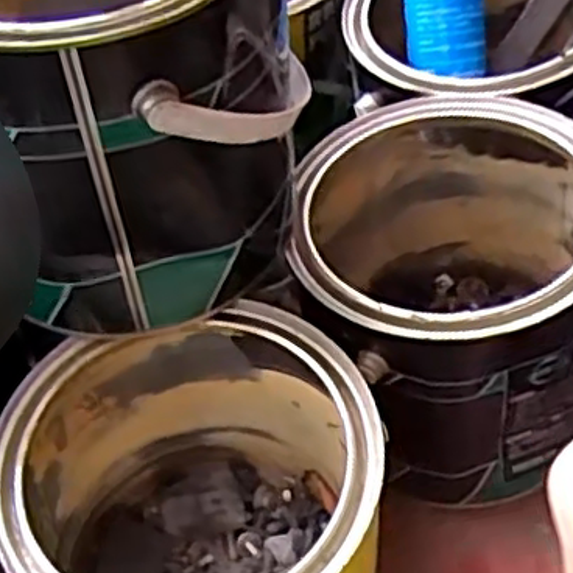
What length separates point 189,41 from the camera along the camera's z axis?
1.024 ft

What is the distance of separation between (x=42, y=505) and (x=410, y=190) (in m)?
0.268

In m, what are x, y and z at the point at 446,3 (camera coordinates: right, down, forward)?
(0.093, -0.165, 0.552)

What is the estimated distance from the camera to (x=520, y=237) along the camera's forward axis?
0.554 m

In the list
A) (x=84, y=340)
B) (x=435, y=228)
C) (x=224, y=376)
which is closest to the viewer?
(x=84, y=340)

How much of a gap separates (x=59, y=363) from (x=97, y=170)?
0.106 meters

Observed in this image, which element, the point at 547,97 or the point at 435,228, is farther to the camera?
the point at 435,228

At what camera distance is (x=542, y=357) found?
1.381ft

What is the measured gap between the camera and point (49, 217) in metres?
0.358

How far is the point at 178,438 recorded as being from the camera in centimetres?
51.5

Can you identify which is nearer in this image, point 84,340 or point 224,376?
point 84,340

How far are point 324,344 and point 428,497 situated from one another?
149mm

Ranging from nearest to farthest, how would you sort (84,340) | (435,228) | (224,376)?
(84,340), (224,376), (435,228)

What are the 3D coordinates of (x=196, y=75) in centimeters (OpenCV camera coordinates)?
(-3.1, -7.3, 32.5)

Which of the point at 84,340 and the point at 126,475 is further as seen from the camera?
the point at 126,475

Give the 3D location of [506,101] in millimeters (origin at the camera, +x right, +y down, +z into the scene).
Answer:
(114, -95, 488)

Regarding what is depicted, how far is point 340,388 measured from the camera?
1.317 feet

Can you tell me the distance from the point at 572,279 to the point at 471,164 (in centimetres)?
14.0

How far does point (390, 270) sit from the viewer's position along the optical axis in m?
0.591

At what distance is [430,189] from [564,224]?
79mm

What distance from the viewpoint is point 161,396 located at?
18.95 inches

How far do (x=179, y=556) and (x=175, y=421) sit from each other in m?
0.075

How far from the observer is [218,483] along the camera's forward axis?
1.665ft
